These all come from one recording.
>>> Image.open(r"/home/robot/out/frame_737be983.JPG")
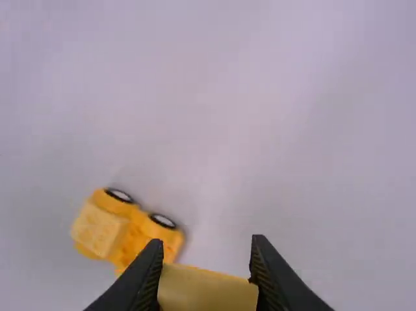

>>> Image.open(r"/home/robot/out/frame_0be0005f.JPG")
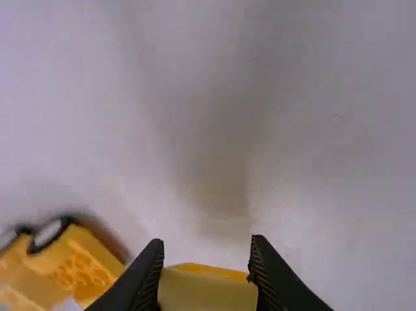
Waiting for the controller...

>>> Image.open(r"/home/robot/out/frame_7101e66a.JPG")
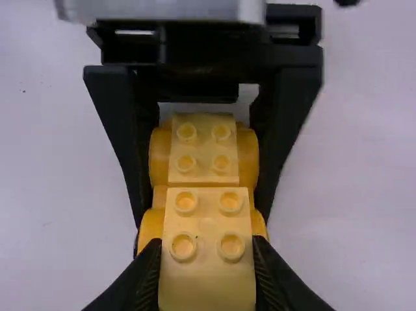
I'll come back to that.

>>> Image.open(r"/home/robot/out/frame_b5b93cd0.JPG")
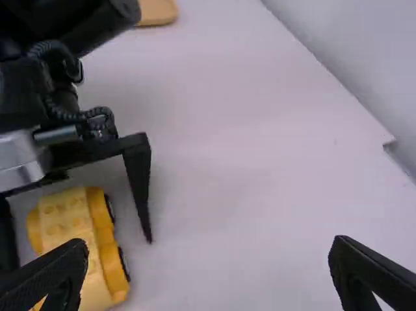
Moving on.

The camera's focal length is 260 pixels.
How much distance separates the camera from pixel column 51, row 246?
16.9 cm

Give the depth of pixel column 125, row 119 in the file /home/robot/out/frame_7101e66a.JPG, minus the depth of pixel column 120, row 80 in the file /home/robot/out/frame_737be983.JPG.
-15.9 cm

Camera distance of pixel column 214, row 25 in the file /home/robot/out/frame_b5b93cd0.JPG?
42.9 cm

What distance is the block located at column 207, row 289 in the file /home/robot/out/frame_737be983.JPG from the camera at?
7.7 cm

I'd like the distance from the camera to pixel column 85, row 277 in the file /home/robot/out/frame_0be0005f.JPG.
15.7 cm

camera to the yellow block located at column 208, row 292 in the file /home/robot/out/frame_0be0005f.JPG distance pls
7.7 cm

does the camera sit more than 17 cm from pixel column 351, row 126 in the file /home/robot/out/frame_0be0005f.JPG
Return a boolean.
false

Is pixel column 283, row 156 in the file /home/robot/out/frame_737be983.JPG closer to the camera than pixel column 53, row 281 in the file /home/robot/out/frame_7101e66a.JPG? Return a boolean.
false

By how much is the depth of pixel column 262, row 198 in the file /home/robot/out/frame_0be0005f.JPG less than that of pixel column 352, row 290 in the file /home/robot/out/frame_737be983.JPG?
8.1 cm

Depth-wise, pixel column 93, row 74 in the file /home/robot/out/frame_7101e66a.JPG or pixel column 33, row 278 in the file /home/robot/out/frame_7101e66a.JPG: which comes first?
pixel column 93, row 74 in the file /home/robot/out/frame_7101e66a.JPG

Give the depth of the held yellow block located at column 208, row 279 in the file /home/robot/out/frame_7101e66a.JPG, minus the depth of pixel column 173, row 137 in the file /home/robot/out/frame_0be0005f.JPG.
-2.1 cm

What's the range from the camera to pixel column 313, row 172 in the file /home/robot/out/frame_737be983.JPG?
21.6 cm

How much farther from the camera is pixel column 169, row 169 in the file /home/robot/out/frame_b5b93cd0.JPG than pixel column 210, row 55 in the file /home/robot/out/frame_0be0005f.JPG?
17.3 cm

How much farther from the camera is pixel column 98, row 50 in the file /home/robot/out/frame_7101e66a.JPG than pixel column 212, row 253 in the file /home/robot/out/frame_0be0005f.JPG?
5.5 cm

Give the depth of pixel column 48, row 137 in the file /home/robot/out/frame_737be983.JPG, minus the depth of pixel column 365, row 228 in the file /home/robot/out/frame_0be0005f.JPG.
15.9 cm

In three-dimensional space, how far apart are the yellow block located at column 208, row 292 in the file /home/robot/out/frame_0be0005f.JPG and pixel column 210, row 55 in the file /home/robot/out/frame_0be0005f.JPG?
7.5 cm

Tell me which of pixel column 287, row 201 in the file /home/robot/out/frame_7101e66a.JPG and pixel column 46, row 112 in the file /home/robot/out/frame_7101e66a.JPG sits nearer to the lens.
pixel column 287, row 201 in the file /home/robot/out/frame_7101e66a.JPG

